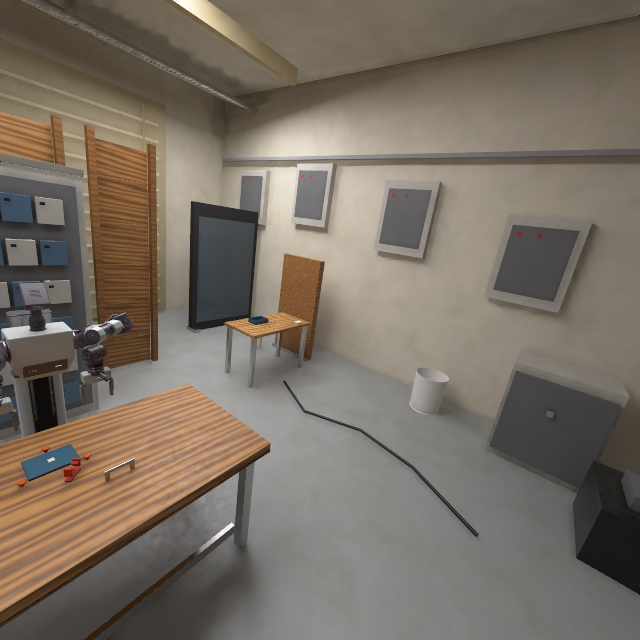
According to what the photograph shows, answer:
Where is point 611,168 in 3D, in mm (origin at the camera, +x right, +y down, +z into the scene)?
(2666, -1385, 2798)

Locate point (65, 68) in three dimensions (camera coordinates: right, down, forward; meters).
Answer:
(-3.237, -3.199, 3.892)

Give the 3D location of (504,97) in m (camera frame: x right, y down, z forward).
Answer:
(1.929, -2.326, 3.198)

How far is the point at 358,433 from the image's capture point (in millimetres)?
3118

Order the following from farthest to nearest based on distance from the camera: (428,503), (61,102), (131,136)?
(131,136) > (61,102) > (428,503)

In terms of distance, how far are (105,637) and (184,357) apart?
312.9cm

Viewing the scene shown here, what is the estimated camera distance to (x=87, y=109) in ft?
13.661

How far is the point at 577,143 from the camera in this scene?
9.552 feet

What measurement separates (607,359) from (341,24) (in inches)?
171.84

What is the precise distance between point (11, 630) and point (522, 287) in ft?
14.340

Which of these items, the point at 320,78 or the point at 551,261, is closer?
the point at 551,261

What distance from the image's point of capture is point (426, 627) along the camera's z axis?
1.620 metres

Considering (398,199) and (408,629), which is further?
(398,199)

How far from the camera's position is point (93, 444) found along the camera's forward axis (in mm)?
1534

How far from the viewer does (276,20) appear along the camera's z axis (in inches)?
130.48

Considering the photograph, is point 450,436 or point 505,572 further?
point 450,436

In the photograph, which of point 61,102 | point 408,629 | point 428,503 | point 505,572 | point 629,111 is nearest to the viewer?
point 408,629

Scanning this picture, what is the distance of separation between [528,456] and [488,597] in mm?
1496

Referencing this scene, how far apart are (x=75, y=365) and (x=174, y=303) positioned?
3650 mm

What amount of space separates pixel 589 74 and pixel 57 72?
233.19 inches

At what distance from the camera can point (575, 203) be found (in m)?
2.981

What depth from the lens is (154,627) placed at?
1.467 meters

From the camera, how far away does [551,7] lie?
262.0 centimetres
